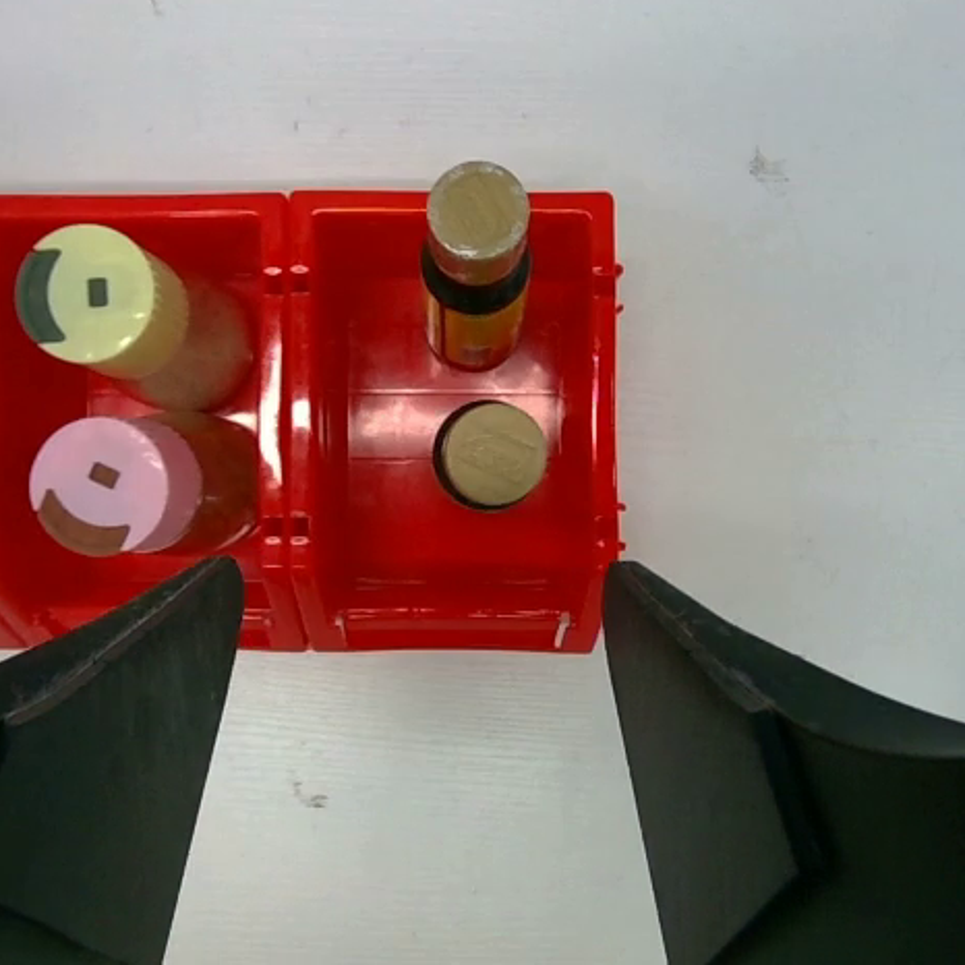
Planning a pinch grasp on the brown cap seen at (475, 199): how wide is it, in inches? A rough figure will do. I'd say 1 in.
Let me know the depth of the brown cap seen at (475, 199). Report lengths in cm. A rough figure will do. Approximately 22 cm.
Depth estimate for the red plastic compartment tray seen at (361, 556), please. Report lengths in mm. Looks like 365 mm.
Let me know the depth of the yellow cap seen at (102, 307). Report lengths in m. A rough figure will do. Depth: 0.26 m.
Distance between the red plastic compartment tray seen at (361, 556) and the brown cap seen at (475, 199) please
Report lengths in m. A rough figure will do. Straight line: 0.19 m.
